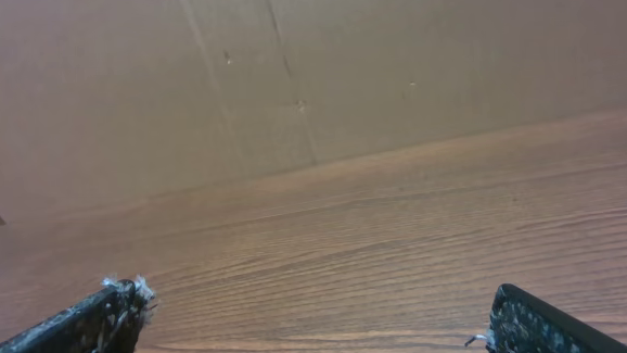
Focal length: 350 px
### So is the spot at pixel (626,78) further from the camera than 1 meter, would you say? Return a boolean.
False

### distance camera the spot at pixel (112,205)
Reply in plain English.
Roughly 0.780 meters from the viewpoint.

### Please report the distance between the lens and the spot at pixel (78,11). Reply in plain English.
Maybe 0.608 meters.

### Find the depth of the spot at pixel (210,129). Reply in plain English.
It's about 0.660 meters away.

